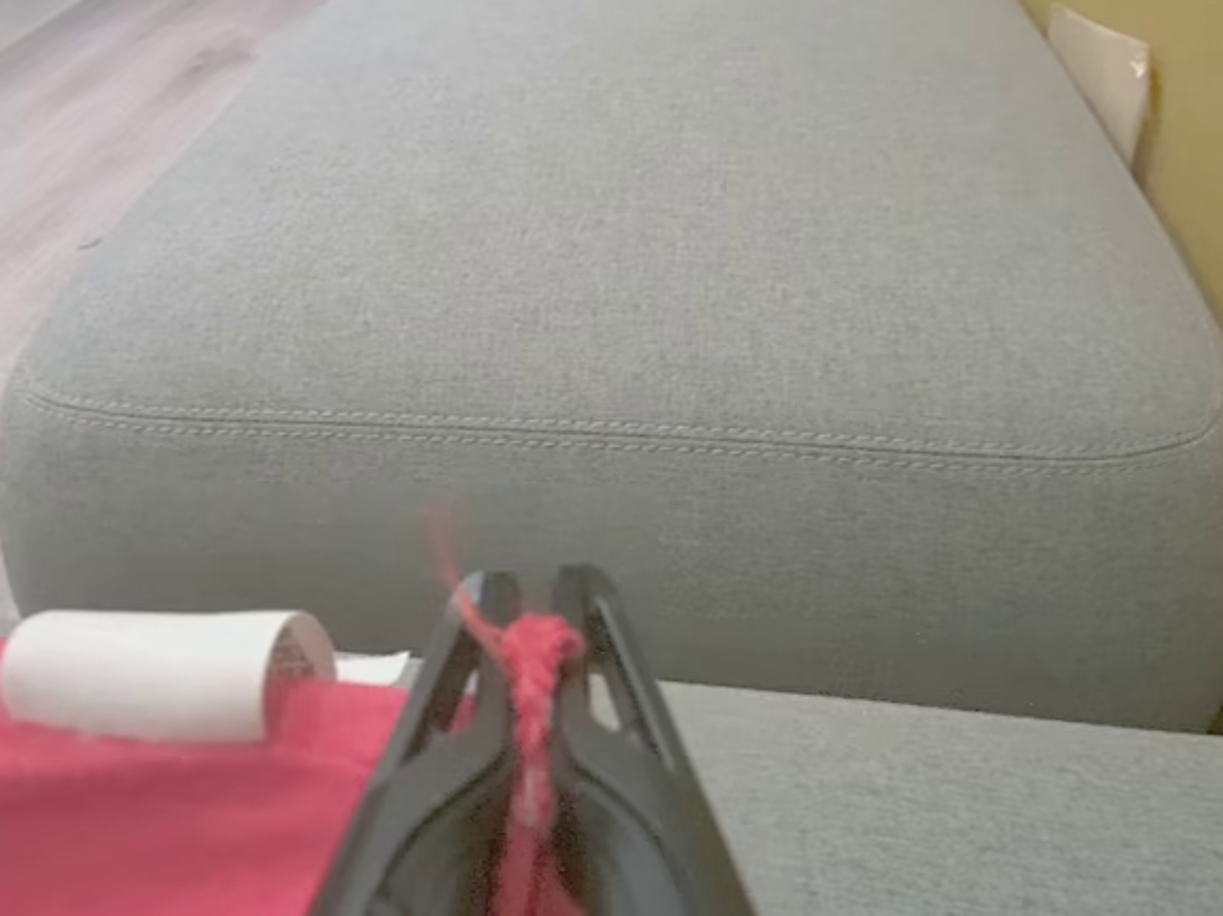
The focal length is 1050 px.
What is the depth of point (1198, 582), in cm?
40.5
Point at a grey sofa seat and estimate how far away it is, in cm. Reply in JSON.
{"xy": [650, 265], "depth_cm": 45.0}
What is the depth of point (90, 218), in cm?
135.2
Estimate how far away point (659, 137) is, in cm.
53.1
